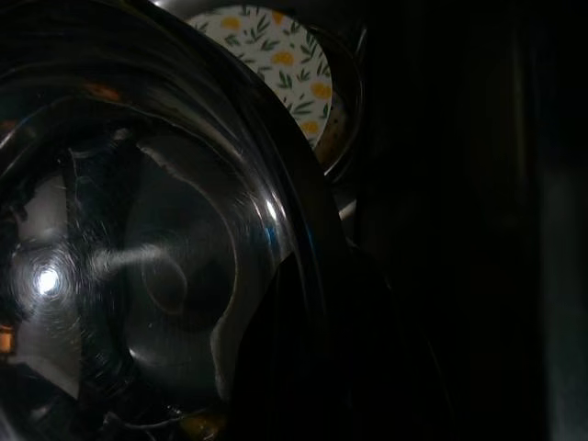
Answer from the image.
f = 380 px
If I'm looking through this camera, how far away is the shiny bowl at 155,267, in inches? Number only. 5.5
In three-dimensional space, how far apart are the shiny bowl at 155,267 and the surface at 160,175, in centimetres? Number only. 3.5
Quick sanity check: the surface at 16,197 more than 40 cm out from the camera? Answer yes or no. no
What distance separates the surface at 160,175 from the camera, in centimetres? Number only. 13.5
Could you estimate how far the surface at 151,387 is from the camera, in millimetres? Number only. 146
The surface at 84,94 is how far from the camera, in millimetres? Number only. 134
